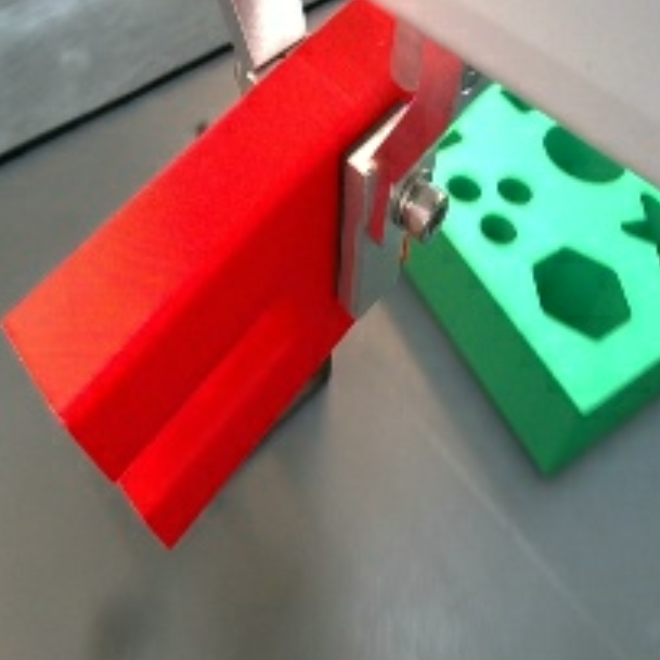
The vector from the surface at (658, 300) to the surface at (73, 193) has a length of 39.5 centimetres.
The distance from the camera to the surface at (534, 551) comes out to 26.1 centimetres.
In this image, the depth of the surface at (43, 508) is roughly 25.9 centimetres.
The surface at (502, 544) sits 26.2 centimetres from the camera.
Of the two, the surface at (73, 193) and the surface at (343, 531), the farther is the surface at (73, 193).
